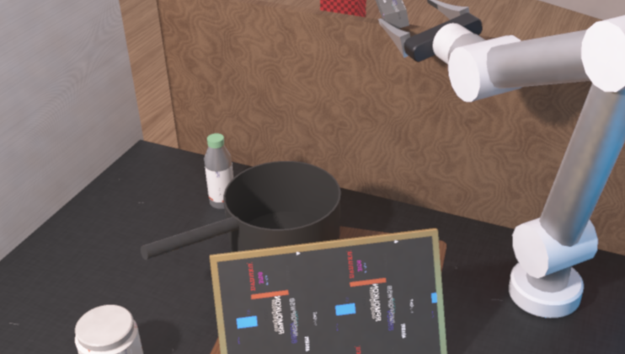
What distance is the bottle at x=217, y=169 from the camera at? Tell me briefly.
=> Estimated at 144 cm.
Depth of the box at x=389, y=2 from the viewer? Answer in a sentence.
=> The depth is 146 cm.
For this photo, is the pot at x=269, y=207 or the spot at pixel x=416, y=315 closer to the camera? Tell me briefly.
=> the spot at pixel x=416, y=315
What depth would a depth sensor at the camera report for the jar at x=109, y=345? Tell me briefly.
=> 109 cm.
